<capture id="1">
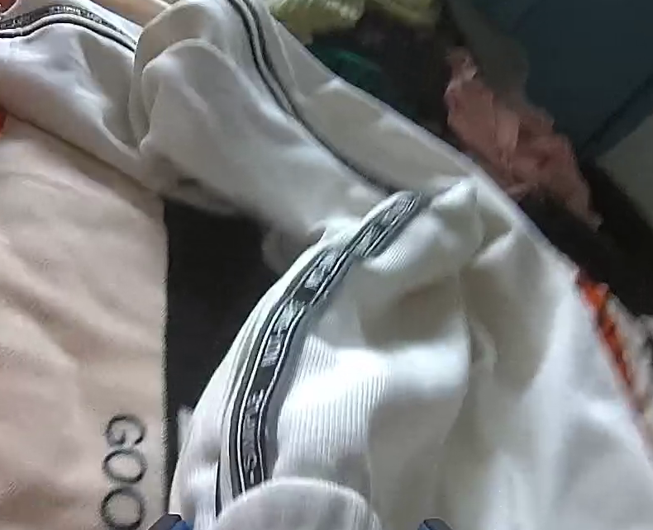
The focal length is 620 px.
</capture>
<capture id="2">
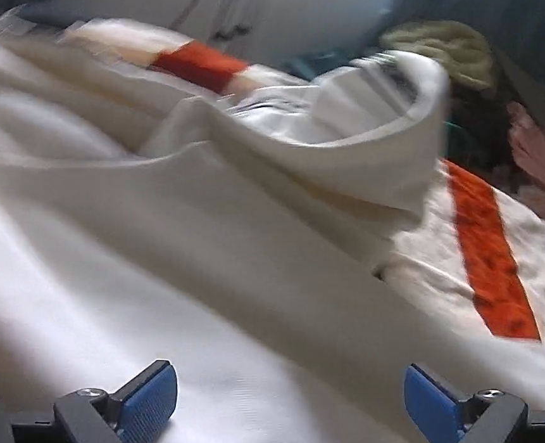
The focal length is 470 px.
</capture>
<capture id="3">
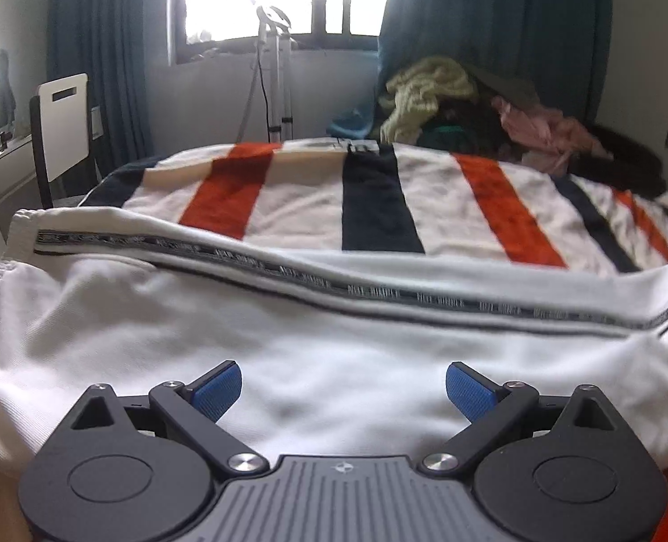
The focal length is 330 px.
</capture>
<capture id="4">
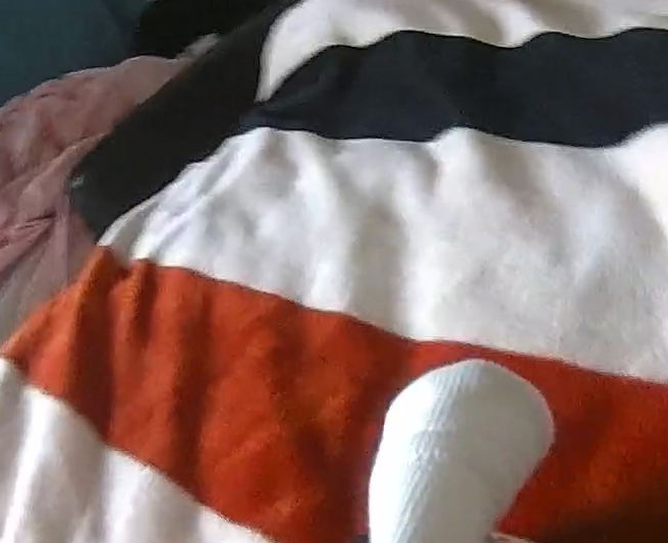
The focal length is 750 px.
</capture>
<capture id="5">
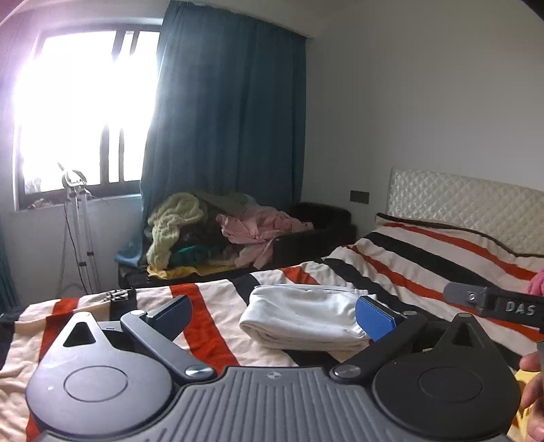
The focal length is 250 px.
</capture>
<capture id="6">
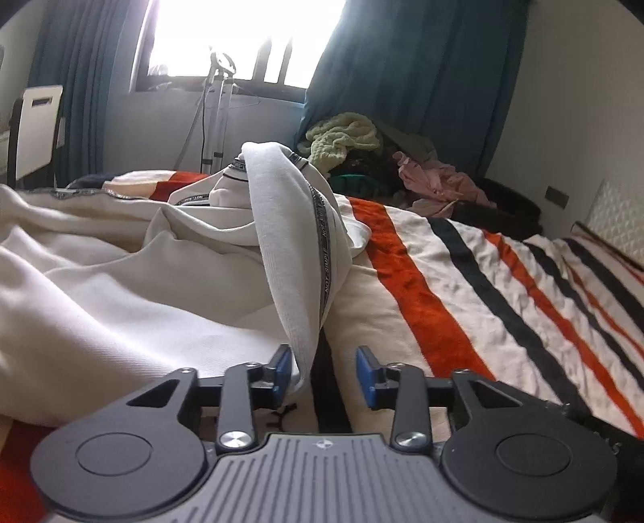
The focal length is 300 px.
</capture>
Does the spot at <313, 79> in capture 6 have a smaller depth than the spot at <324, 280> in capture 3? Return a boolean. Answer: false
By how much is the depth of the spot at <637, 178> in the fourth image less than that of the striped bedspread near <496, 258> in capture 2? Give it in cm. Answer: 28.4
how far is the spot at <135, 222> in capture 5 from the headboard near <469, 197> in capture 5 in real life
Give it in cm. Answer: 212.2
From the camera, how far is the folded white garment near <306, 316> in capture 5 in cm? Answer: 64.3
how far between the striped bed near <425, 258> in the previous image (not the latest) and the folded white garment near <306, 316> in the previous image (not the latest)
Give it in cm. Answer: 70.4
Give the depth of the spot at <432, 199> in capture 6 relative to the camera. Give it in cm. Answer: 133.6
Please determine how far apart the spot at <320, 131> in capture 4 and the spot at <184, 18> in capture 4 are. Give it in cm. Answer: 124.6
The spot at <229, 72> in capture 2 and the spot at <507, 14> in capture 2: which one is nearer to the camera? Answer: spot at <229, 72> in capture 2
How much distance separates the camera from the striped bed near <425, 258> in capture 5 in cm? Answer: 99.9
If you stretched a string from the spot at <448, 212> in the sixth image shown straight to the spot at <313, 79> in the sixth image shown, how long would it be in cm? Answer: 100.7
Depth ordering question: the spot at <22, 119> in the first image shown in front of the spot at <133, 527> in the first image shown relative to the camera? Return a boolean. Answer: false
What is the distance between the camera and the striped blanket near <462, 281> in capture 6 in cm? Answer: 55.2
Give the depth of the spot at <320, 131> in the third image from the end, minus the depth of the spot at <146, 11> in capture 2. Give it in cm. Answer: -117.4
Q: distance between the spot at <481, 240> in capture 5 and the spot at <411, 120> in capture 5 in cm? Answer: 86.6
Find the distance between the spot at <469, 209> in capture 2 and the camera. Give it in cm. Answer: 60.4
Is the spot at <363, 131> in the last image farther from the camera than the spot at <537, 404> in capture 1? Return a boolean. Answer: true
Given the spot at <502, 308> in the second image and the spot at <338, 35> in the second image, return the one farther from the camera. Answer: spot at <338, 35> in the second image
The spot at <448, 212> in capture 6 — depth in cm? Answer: 130.4
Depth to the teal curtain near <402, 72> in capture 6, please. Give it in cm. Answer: 143.0
